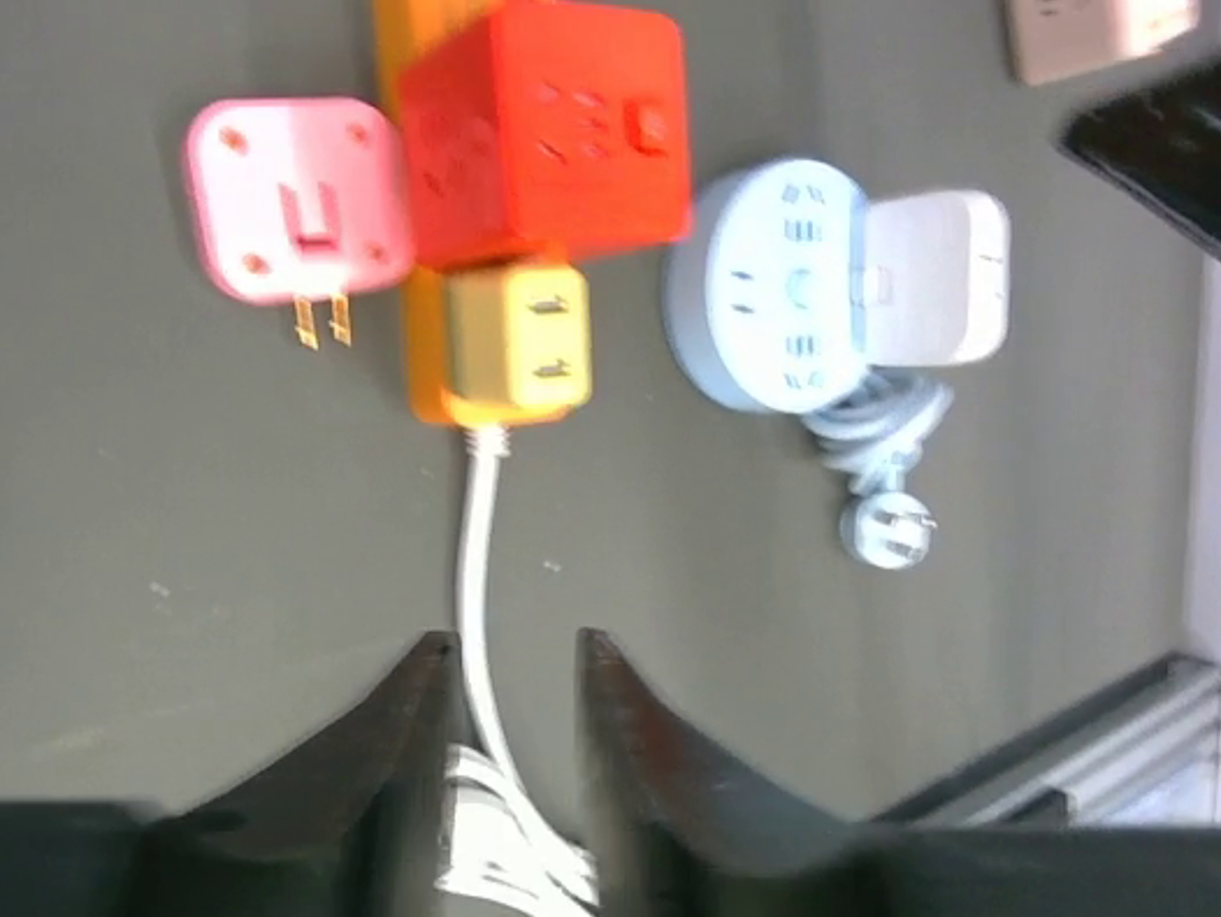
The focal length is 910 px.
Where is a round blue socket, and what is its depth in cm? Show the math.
Pixel: (762, 312)
Edges: (766, 165), (766, 412)
Span in pixels = 412 - 165 = 247 px
Physical span ≈ 9.5 cm
Distance from the camera = focal length × physical span / span in pixels = 910 × 9.5 / 247 = 35.0 cm
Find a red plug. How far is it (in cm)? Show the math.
Pixel: (293, 179)
Edges: (286, 100), (316, 347)
Span in pixels = √((316 - 286)² + (347 - 100)²) = 249 px
Physical span ≈ 7.5 cm
Distance from the camera = focal length × physical span / span in pixels = 910 × 7.5 / 249 = 27.4 cm
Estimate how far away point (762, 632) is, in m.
0.430
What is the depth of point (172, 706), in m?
0.300
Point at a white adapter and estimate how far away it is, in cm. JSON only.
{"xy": [1071, 24], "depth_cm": 41.8}
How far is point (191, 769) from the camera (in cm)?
30.7
